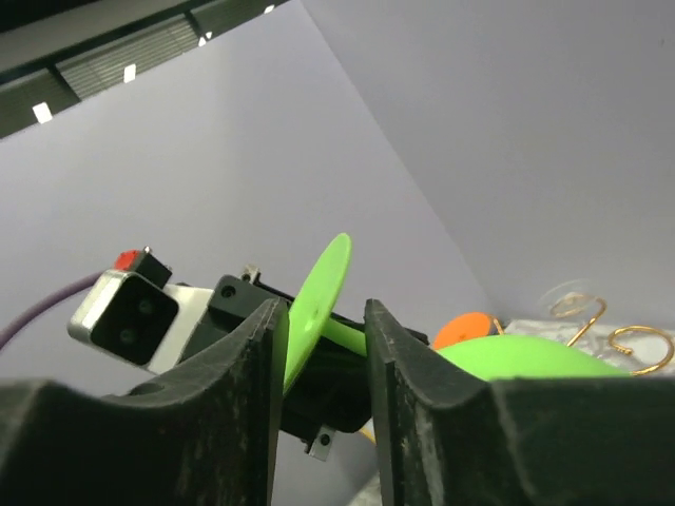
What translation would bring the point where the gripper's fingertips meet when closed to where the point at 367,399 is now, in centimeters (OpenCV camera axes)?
(1.9, 4.9, 4.9)

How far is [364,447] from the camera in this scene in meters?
0.901

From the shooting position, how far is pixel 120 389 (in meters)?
0.706

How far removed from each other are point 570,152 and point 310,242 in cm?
50.5

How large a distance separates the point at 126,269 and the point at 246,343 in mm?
156

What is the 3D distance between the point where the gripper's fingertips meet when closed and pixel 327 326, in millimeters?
32

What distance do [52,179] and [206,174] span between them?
0.819 feet

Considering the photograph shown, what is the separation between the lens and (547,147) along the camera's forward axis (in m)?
0.691

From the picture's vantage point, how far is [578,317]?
897mm

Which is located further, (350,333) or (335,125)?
(335,125)

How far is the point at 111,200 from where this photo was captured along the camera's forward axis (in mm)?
716

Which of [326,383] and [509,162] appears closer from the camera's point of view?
[326,383]

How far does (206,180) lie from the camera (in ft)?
2.586

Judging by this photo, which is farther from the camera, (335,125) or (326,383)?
(335,125)

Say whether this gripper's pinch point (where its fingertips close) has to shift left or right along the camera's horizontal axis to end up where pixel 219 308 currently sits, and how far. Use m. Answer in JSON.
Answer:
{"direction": "left", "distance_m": 0.059}

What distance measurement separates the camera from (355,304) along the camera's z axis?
917 mm

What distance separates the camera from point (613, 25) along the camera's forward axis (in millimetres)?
514

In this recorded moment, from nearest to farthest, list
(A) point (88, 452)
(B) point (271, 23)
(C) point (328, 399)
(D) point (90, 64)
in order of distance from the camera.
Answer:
(A) point (88, 452) → (C) point (328, 399) → (B) point (271, 23) → (D) point (90, 64)

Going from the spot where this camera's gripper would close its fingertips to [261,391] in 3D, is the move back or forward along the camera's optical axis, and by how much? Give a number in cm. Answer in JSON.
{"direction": "back", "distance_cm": 4.1}

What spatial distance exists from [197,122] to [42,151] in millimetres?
260

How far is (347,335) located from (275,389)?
0.173ft

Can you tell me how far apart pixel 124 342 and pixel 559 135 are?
0.689 m

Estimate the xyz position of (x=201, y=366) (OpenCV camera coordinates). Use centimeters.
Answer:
(-2.9, 2.3, 8.6)

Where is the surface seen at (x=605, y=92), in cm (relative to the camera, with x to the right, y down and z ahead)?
(37.1, -22.9, 57.1)

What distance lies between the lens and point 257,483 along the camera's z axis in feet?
0.340

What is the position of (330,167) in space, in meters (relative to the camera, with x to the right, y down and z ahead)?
(-0.022, -0.195, 0.908)

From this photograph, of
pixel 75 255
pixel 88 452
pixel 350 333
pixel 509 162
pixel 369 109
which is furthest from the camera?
pixel 369 109
